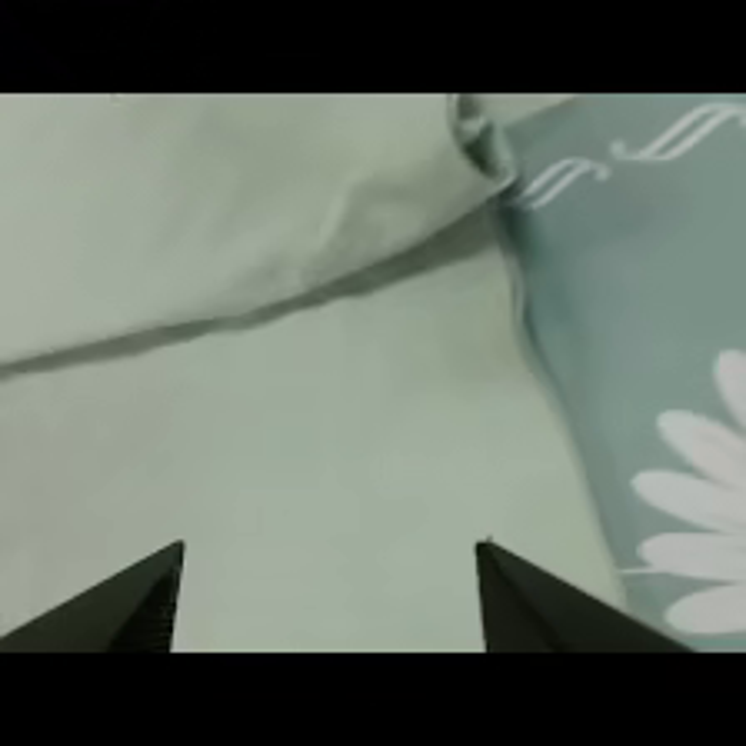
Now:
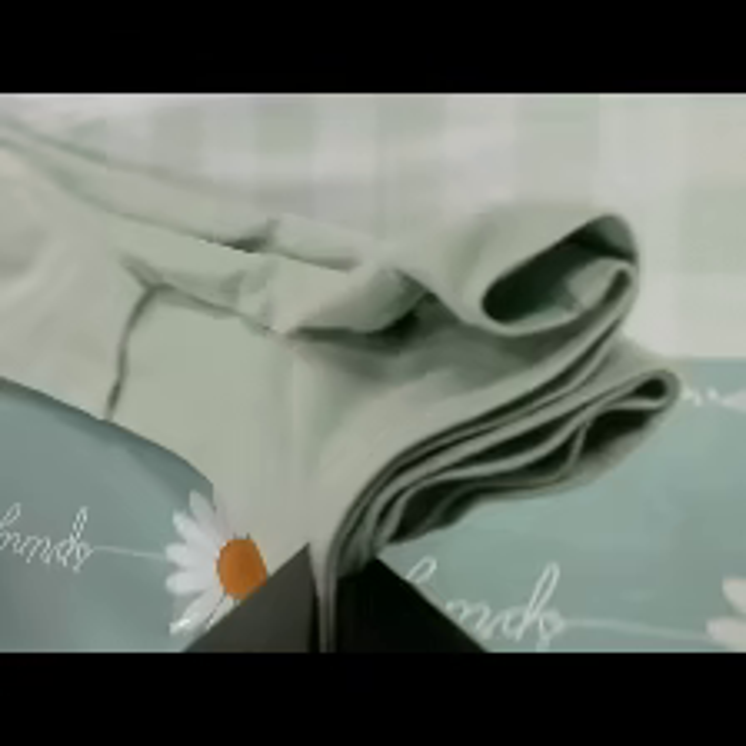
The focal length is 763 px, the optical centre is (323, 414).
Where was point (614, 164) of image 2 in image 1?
out of view
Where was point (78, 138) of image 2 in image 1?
out of view
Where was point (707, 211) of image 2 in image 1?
out of view
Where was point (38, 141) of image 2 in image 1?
out of view
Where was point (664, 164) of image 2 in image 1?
out of view
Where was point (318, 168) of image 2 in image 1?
out of view
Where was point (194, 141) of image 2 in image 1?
out of view
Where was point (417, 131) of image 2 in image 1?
out of view
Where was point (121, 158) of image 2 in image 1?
out of view
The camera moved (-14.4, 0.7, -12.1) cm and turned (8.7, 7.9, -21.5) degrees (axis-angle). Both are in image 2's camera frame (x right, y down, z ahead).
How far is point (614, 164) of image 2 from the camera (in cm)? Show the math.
Same point in image 1: out of view, so can't triangulate
Estimated depth ≈ 36.8 cm
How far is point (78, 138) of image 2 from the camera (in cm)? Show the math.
Same point in image 1: out of view, so can't triangulate
Estimated depth ≈ 52.5 cm
